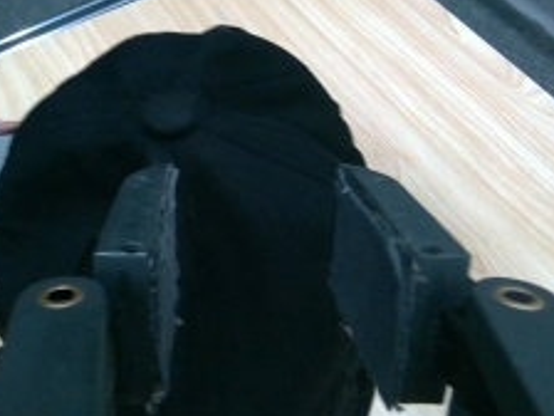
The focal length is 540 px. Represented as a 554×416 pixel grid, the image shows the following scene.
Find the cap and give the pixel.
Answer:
(231, 100)

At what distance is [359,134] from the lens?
497 mm

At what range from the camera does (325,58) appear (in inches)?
21.24

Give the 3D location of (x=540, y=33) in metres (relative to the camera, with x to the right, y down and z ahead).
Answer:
(0.690, -0.464, 1.484)

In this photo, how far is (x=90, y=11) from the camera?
132.6 centimetres

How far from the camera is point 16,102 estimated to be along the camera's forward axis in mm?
477

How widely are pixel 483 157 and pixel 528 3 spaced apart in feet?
4.107

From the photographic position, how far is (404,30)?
570 millimetres

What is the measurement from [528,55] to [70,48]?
1.280m

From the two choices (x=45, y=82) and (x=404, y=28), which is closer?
(x=45, y=82)

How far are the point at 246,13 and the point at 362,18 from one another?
124 millimetres

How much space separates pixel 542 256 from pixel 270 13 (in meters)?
0.343

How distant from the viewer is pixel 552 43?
1.473m

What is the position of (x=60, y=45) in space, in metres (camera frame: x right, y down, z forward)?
(-0.220, -0.165, 0.515)

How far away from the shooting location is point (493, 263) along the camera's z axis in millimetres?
450

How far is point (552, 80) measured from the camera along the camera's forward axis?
55.49 inches
